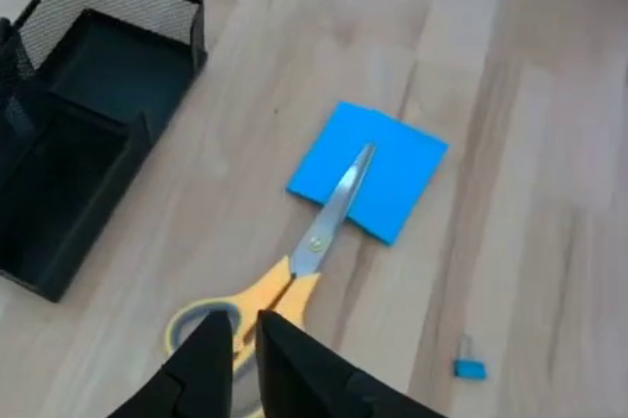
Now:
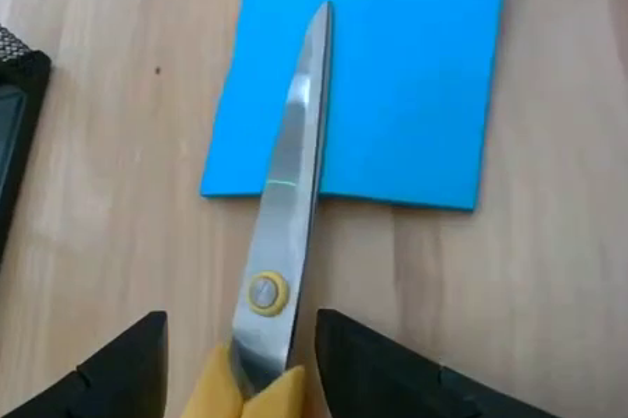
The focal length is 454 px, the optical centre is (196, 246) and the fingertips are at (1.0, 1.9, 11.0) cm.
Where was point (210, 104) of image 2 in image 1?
[302, 144]
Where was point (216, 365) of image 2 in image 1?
[285, 262]
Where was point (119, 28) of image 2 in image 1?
[257, 71]
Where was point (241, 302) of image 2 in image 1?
[302, 242]
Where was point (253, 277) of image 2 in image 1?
[310, 235]
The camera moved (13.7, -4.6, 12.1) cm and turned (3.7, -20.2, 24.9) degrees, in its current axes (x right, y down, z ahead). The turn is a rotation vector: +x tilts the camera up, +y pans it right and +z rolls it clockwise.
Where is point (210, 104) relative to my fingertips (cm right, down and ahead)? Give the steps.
Same point in image 1: (302, 144)
Lens distortion: small
Without the rotation = (302, 144) rotated by (-3.7, 20.2, -24.9) degrees = (428, 86)
Disparity in x = 428 − 210 = 218 px
Pixels from centre = 428 − 196 = 232 px
Depth = (focal length × move right − pixels from centre × move ahead) ÷ disparity = (454 × 13.7 − 232 × 12.1) ÷ 218 = (6219.8 − 2807.2) ÷ 218 = 3412.6 ÷ 218 = 15.7 cm
Right of the camera = (x − centre x) × depth ÷ focal length = (210 − 196) × 15.7 ÷ 454 = 0.5 cm
Down from the camera = (y − centre y) × depth ÷ focal length = (104 − 246) × 15.7 ÷ 454 = -4.9 cm
From the fingertips = (right, down, depth) − fingertips = (0.5, -4.9, 15.7) − (1.0, 1.9, 11.0) = (-0.5, -6.8, 4.7) cm
Would closing now pinch that exact spot? no
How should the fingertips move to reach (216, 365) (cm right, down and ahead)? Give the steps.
Same point in image 1: (285, 262)
Lens distortion: small
Without the rotation = (285, 262) rotated by (-3.7, 20.2, -24.9) degrees = (472, 212)
Disparity in x = 472 − 216 = 256 px
Pixels from centre = 472 − 196 = 276 px
Depth = (focal length × move right − pixels from centre × move ahead) ÷ disparity = (454 × 13.7 − 276 × 12.1) ÷ 256 = (6219.8 − 3339.6) ÷ 256 = 2880.2 ÷ 256 = 11.3 cm
Right of the camera = (x − centre x) × depth ÷ focal length = (216 − 196) × 11.3 ÷ 454 = 0.5 cm
Down from the camera = (y − centre y) × depth ÷ focal length = (365 − 246) × 11.3 ÷ 454 = 3.0 cm
From the fingertips = (right, down, depth) − fingertips = (0.5, 3.0, 11.3) − (1.0, 1.9, 11.0) = (-0.5, 1.1, 0.3) cm
Would closing now pinch that exact spot? maybe
